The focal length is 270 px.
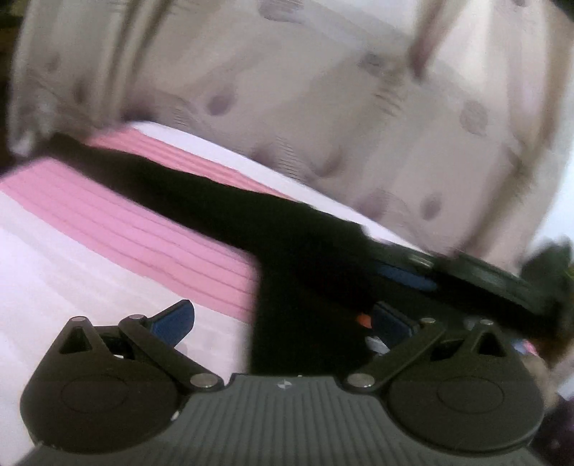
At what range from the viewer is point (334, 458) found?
0.117 feet

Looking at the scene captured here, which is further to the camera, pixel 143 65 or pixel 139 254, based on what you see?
pixel 143 65

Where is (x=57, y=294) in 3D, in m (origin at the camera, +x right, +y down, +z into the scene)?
(-0.172, 0.044, 0.148)

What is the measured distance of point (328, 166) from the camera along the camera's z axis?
20.49 inches

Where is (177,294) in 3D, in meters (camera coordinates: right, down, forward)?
(-0.088, 0.048, 0.211)

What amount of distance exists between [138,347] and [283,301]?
18.9 centimetres

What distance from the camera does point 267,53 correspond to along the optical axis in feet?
1.386

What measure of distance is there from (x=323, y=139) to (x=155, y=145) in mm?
318

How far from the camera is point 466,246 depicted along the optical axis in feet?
1.855

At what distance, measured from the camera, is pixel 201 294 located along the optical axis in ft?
0.728

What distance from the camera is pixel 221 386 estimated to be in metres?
0.059

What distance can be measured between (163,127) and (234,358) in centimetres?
48.0

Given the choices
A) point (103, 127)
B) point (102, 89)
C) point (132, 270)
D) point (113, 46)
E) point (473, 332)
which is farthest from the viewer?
point (103, 127)

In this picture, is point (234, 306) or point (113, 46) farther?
point (113, 46)

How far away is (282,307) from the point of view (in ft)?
0.809

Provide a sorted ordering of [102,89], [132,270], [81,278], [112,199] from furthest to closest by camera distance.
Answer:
[102,89]
[112,199]
[132,270]
[81,278]

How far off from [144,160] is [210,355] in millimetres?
283

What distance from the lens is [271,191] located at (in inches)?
18.00

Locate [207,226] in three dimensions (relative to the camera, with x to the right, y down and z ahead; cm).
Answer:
(-8.4, -1.2, 29.6)

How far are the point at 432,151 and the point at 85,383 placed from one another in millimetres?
605

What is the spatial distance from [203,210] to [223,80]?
12.45 inches

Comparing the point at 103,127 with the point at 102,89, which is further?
the point at 103,127

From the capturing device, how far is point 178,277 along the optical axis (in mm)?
225
